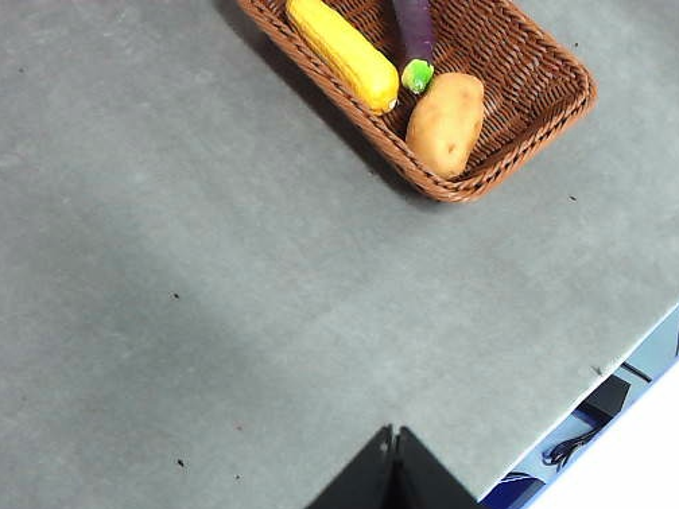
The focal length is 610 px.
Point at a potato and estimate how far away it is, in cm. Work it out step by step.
Position in the image: (445, 124)
Endpoints: (415, 108), (477, 135)
Size in the image = sqrt((477 - 415)^2 + (135 - 108)^2) = 68 px
True size: about 5.4 cm
Distance = focal length * true size / size in the image = 610 * 5.4 / 68 = 48.4 cm
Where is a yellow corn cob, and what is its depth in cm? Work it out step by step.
Position in the image: (349, 54)
Endpoints: (328, 65), (361, 32)
Size in the image = sqrt((361 - 328)^2 + (65 - 32)^2) = 47 px
True size: about 3.7 cm
Distance = focal length * true size / size in the image = 610 * 3.7 / 47 = 48.0 cm
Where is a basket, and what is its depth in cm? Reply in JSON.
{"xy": [540, 88], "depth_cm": 52.6}
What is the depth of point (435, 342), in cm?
47.5
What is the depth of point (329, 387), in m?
0.447
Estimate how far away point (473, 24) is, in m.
0.541
